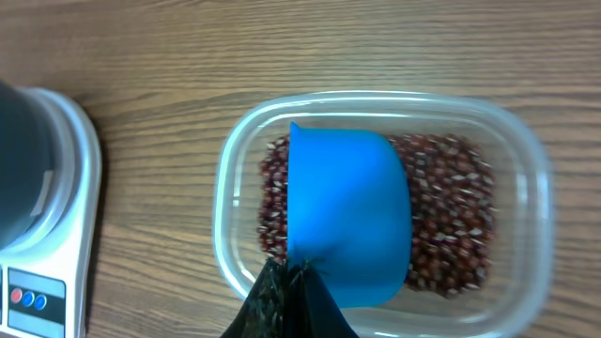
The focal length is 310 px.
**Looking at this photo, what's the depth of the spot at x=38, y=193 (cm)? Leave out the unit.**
22.3

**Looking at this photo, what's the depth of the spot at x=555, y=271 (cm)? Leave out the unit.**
18.7

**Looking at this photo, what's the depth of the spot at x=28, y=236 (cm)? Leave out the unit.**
24.3

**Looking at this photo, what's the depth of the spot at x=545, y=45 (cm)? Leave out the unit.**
19.8

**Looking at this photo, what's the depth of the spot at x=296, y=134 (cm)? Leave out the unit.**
13.0

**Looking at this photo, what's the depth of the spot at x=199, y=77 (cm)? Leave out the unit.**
26.2

